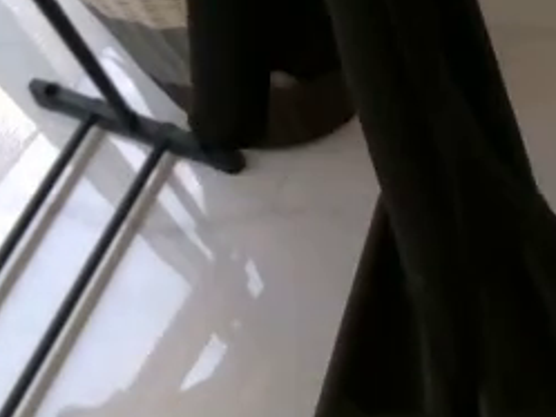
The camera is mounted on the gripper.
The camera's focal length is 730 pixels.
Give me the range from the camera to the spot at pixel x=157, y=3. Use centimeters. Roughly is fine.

~86 cm.

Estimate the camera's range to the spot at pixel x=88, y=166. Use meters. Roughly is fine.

~1.16 m.

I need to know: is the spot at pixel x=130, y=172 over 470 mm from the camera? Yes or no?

Yes.

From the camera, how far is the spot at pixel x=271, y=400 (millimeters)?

~969 mm.

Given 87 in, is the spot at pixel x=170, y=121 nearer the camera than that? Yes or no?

Yes.

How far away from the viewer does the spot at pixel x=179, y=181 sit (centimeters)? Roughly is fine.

~114 cm.

